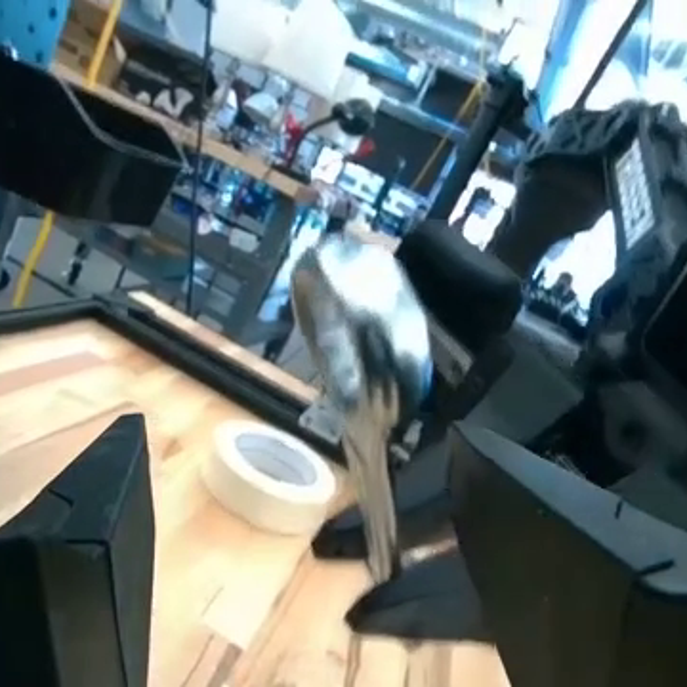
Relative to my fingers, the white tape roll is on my left.
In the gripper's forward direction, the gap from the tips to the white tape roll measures 330 mm.
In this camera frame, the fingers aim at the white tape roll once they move down.
